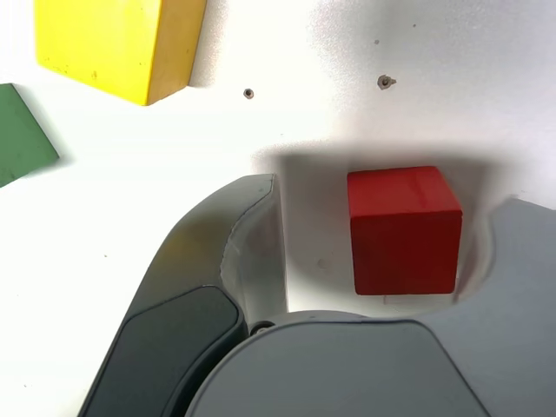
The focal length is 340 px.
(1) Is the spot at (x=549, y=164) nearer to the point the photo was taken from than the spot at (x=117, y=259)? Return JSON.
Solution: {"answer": true}
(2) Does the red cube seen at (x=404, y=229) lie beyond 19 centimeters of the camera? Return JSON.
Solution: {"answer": false}
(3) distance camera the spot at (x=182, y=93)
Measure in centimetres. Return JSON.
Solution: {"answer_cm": 15.4}
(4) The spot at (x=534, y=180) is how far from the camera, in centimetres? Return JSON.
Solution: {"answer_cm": 15.0}
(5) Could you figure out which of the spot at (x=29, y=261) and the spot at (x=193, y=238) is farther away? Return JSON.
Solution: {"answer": "spot at (x=29, y=261)"}
